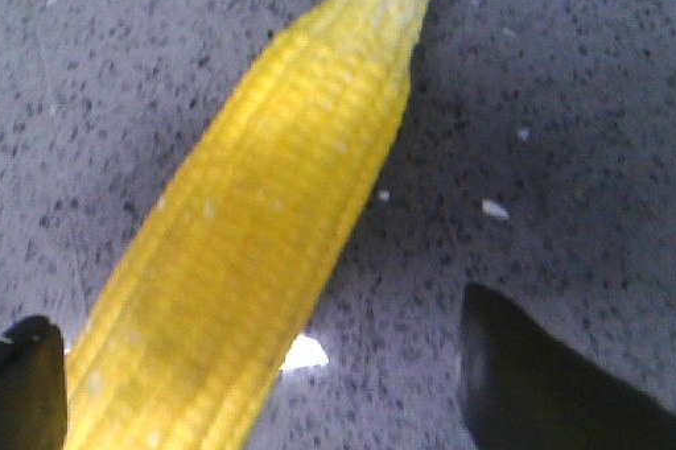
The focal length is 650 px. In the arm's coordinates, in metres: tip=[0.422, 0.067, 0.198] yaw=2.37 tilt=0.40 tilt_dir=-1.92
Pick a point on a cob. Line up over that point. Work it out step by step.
Cob: pixel (251, 235)
Spot straight below the gripper: (296, 316)
Gap right in the image ~ -0.010 m
Gap up in the image ~ 0.020 m
Image right, in the arm's axes = (cos(yaw), sin(yaw)) = (cos(2.37), sin(2.37)) = (-0.717, 0.697)
Image up, in the arm's axes = (-sin(yaw), cos(yaw)) = (-0.697, -0.717)
Move = gap right * image right + gap up * image up = -0.010 * (-0.717, 0.697) + 0.020 * (-0.697, -0.717) = (-0.007, -0.021) m
Goal = tip + move = (0.422, 0.067) + (-0.007, -0.021) = (0.415, 0.046) m
Distance to move = sqrt((-0.007)**2 + (-0.021)**2) = 0.022 m
Lined up already (within 0.02 m)? 0.022 >= 0.02, so no
